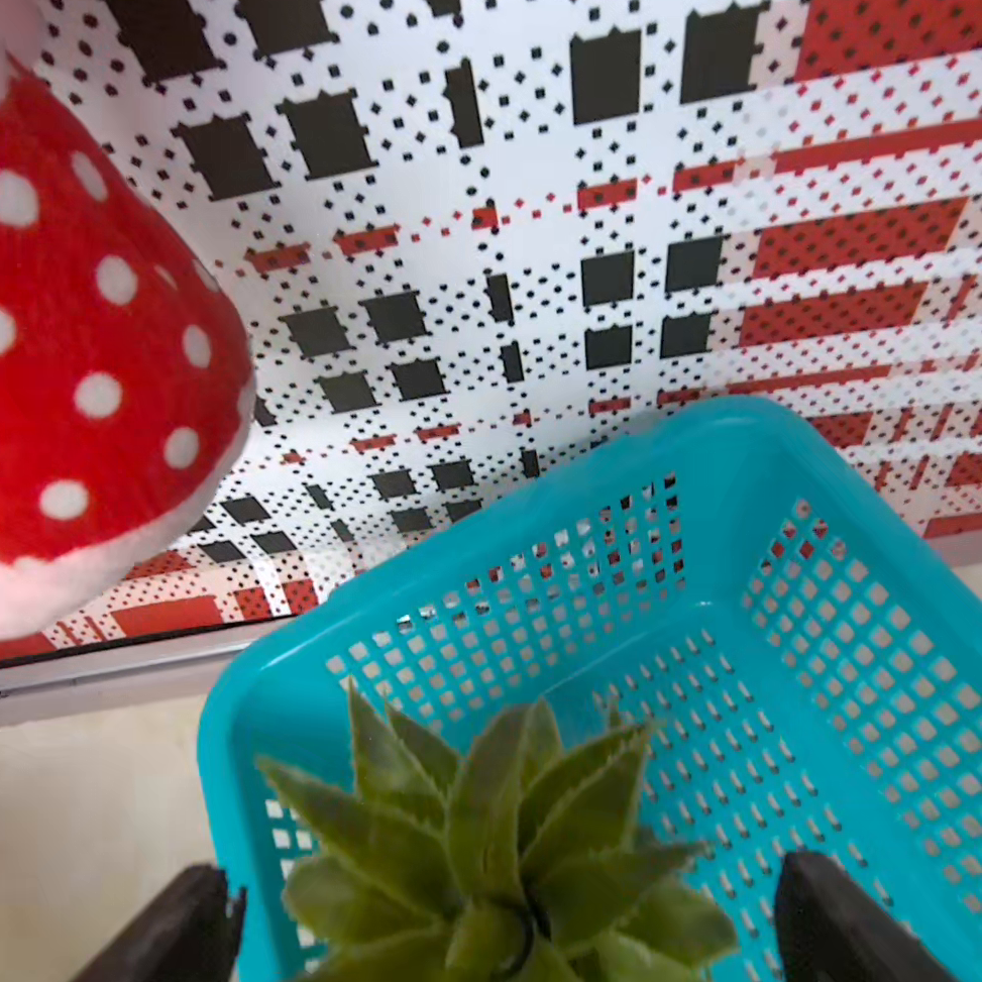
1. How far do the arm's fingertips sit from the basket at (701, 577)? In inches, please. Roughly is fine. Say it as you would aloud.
Eleven inches.
